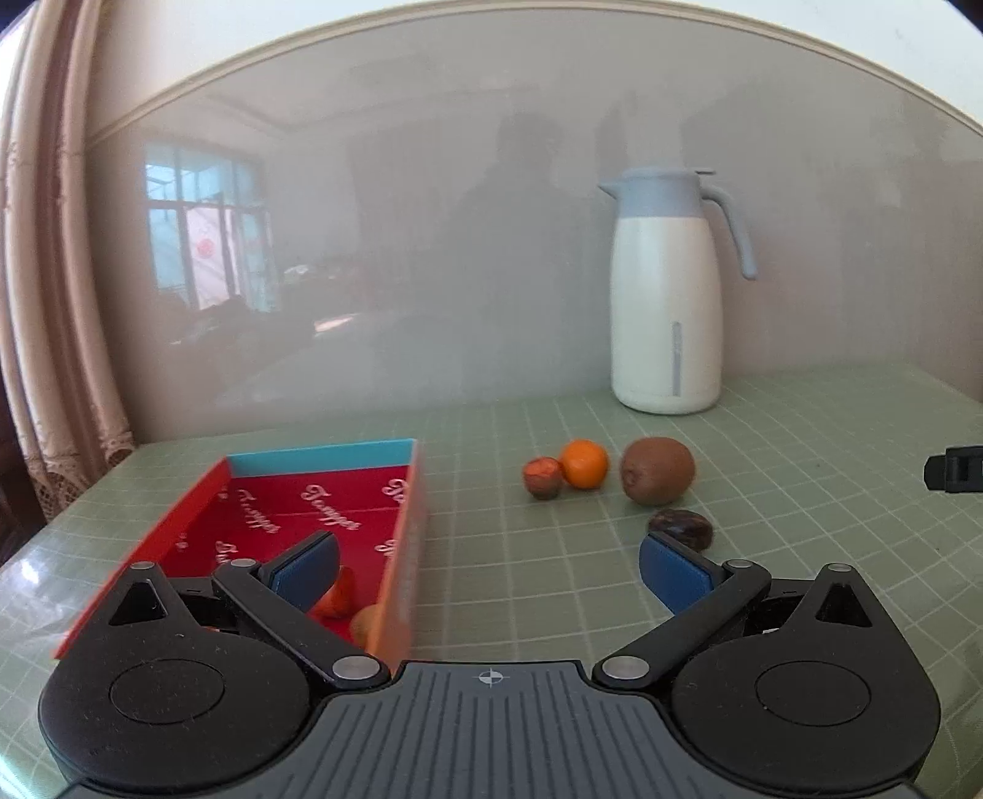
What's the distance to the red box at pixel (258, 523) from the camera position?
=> approximately 34.1 cm
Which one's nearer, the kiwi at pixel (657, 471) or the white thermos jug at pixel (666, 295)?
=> the kiwi
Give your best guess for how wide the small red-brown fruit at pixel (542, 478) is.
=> approximately 2.9 cm
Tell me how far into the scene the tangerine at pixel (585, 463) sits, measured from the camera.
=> approximately 34.2 cm
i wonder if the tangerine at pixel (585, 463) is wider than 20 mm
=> yes
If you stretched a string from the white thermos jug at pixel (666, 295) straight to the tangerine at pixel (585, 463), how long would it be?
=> approximately 21.1 cm
